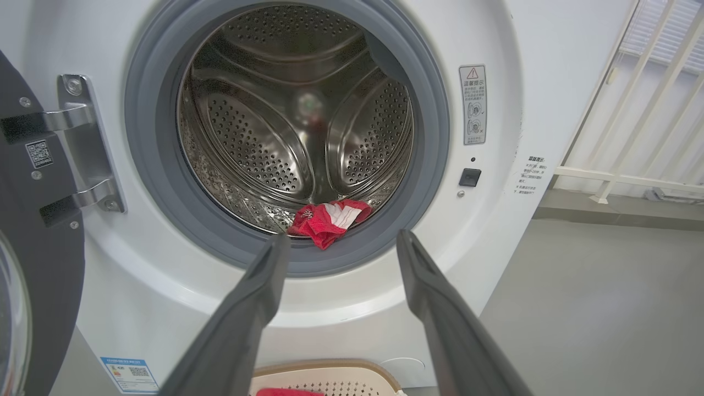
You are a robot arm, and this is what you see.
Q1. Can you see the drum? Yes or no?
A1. yes

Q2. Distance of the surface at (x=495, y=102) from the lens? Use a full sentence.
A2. The picture puts the surface at (x=495, y=102) at a depth of 28.9 cm.

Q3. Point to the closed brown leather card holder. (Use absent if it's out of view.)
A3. absent

